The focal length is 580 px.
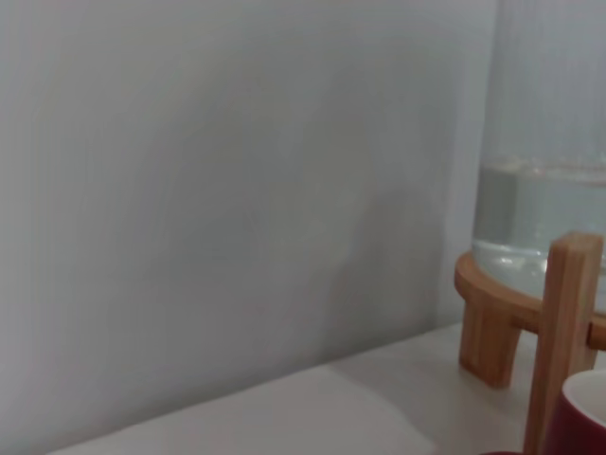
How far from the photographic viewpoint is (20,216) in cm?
29.3

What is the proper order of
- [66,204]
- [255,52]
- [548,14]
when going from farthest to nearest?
[255,52], [66,204], [548,14]

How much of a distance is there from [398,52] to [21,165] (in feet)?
0.85

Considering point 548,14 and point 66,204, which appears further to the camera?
point 66,204

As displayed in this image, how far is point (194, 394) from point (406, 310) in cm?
19.2

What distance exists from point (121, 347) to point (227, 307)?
71 millimetres

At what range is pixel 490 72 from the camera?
1.044 ft

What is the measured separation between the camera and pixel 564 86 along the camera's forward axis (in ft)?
0.91

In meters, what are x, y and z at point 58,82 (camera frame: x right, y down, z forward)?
(-0.118, -0.073, 0.288)

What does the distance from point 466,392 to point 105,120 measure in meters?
0.28

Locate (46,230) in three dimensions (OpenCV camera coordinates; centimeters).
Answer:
(-12.9, 0.0, 30.2)

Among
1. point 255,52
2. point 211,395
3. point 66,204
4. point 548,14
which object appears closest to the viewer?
point 548,14

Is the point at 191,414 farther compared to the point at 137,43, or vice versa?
the point at 191,414

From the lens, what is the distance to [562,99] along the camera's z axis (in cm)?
27.7

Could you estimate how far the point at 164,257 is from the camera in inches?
13.51

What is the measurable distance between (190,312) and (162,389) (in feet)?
0.17

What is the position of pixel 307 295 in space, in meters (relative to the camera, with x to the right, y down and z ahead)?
(0.008, 0.047, 0.414)

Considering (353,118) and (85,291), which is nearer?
(85,291)

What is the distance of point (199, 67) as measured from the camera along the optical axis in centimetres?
32.8

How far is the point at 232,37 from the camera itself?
33.5 cm

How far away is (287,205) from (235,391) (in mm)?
132

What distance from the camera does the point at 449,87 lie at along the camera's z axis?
44.8 cm

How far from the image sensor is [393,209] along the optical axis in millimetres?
444
